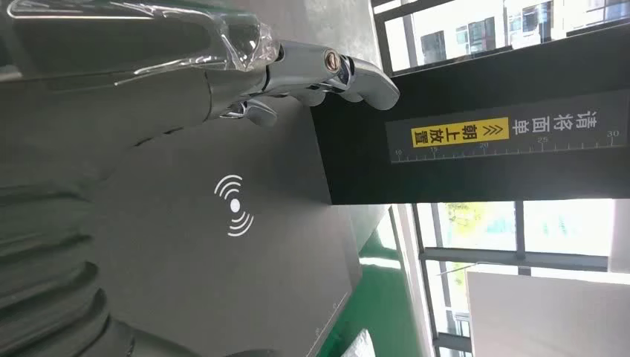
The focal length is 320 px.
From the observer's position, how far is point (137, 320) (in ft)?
0.583

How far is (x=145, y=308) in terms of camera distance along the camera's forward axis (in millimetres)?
183

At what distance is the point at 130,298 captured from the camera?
0.574 feet
